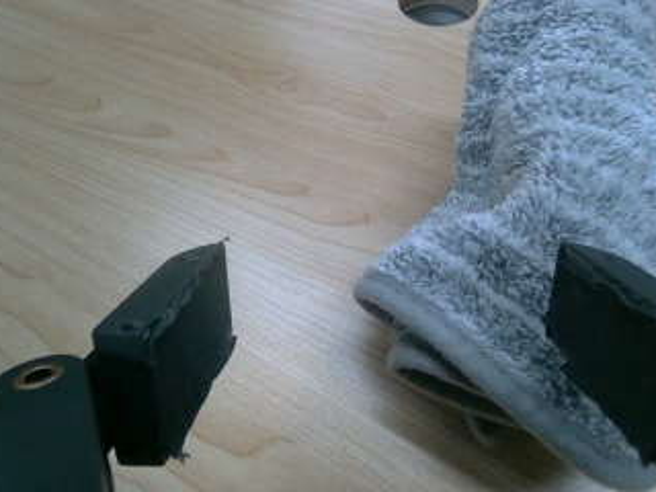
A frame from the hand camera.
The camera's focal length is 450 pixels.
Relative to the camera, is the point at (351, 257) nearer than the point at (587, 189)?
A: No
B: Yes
A: No
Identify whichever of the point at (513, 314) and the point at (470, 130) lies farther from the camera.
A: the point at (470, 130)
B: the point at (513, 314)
A: the point at (470, 130)
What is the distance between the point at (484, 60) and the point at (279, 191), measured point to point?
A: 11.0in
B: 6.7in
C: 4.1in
C: 4.1in
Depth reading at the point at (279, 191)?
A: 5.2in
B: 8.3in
B: 8.3in
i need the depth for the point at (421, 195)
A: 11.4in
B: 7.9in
B: 7.9in
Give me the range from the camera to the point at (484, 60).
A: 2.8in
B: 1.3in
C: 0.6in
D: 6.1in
D: 6.1in
